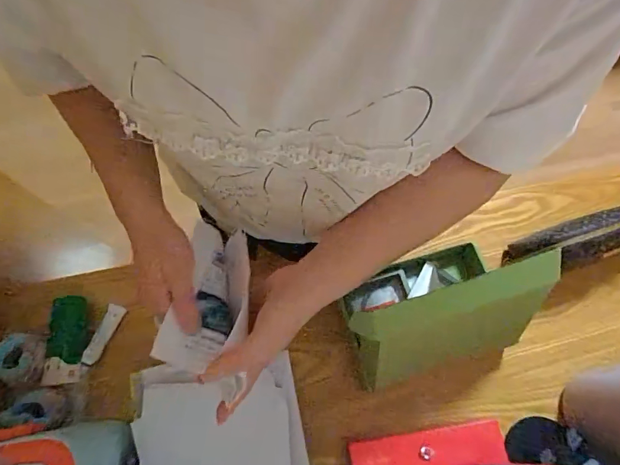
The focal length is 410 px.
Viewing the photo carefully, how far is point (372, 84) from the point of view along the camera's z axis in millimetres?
239

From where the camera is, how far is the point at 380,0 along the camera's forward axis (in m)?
0.206

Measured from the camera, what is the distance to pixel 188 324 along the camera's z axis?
35.0 centimetres

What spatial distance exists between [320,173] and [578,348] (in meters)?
0.466

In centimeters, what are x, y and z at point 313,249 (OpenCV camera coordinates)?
(0.4, 1.6, 38.4)

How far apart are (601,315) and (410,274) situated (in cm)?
26.6

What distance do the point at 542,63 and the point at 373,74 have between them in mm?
96

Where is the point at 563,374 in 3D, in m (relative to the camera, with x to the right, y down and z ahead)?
(0.333, 0.186, 0.535)

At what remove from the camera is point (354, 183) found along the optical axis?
31.6 cm

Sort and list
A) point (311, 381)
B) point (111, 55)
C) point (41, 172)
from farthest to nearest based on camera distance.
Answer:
point (41, 172) → point (311, 381) → point (111, 55)

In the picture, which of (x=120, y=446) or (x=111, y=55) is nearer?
(x=111, y=55)

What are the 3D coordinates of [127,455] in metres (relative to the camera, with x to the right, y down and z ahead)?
(-0.200, 0.244, 0.447)

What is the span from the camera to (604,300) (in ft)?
1.838

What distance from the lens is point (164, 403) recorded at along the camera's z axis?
47.6 centimetres

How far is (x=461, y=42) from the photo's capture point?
0.715ft

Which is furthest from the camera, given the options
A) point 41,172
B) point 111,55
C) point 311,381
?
point 41,172

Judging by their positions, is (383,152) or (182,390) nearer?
(383,152)

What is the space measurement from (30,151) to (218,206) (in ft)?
2.020

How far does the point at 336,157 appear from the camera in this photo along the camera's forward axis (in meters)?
0.294

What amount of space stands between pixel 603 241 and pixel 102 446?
0.672 meters

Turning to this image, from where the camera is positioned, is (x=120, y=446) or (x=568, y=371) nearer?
(x=120, y=446)

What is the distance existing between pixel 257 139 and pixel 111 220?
2.691 feet

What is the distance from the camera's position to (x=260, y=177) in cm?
34.1
